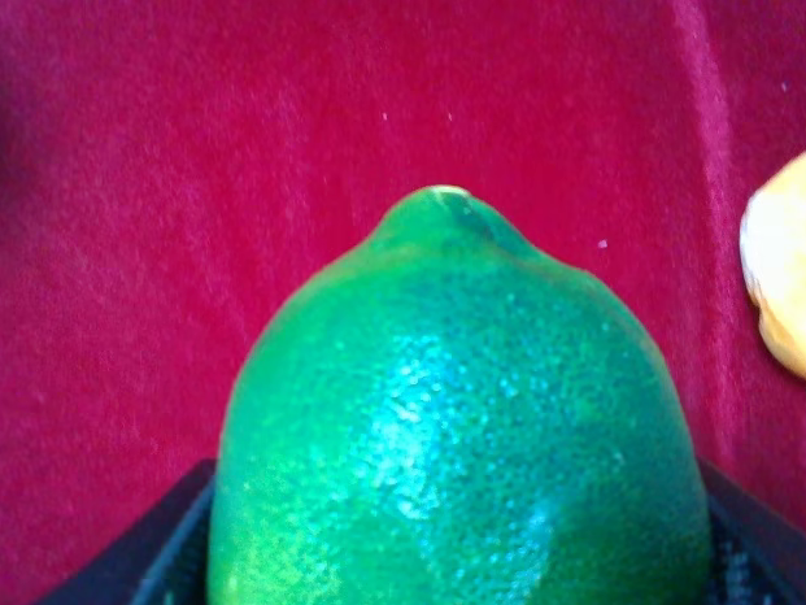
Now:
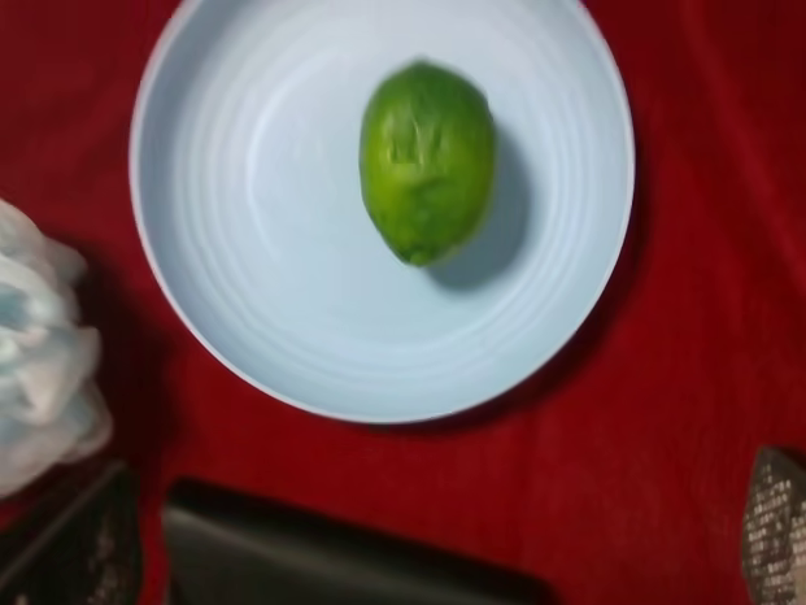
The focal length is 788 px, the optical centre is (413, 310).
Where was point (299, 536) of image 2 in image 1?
out of view
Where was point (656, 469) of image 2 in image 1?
out of view
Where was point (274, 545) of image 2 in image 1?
out of view
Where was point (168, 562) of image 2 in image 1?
out of view
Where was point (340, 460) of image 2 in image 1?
out of view
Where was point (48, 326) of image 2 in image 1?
out of view
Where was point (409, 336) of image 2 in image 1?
out of view
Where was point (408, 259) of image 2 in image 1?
out of view
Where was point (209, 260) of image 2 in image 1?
out of view
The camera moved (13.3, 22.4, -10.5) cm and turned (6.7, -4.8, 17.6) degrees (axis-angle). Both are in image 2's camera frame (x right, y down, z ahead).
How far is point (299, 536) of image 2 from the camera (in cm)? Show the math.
In image 1: out of view, so can't triangulate
Depth by eye: about 36.7 cm
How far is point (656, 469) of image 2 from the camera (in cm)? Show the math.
In image 1: out of view, so can't triangulate
Depth by eye: about 38.4 cm
